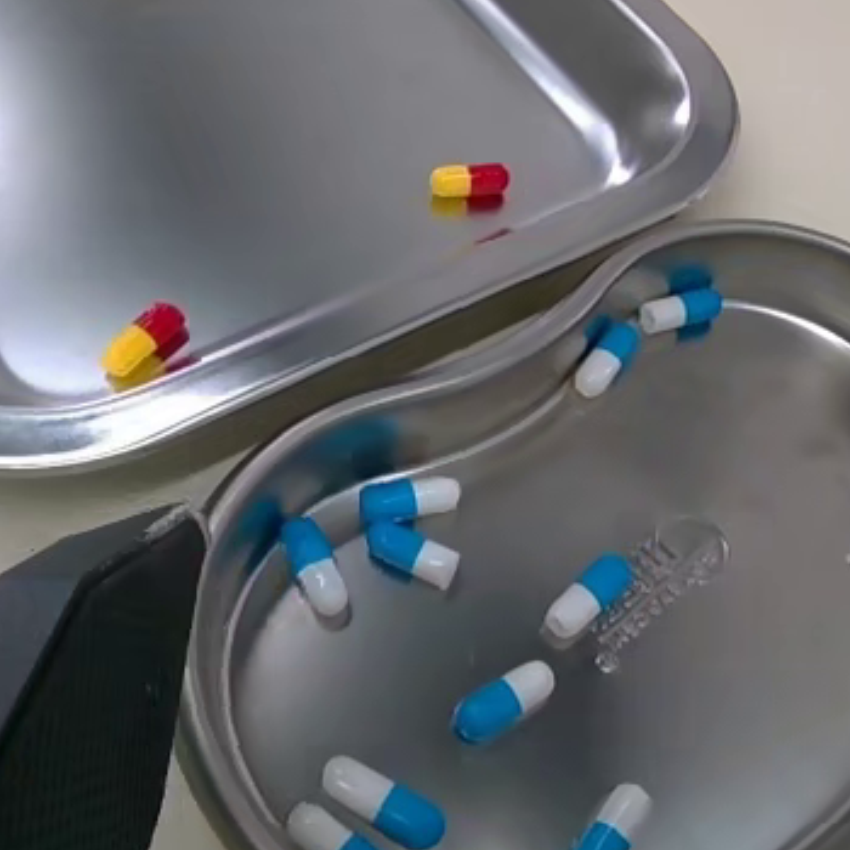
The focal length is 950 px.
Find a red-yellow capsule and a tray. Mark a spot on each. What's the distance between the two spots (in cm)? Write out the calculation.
Red-yellow capsule: at (486, 180), depth ≈ 23.0 cm
Tray: at (15, 120), depth ≈ 23.3 cm
Offset in the image plane ≈ 11.7 cm
Depth offset = 23.3 - 23.0 = 0.3 cm
Total distance = √(offset in the image plane² + depth offset²) = √(11.7² + 0.3²) = 11.7 cm
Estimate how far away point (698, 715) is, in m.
0.175
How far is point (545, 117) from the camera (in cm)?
25.4
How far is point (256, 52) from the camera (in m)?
0.255
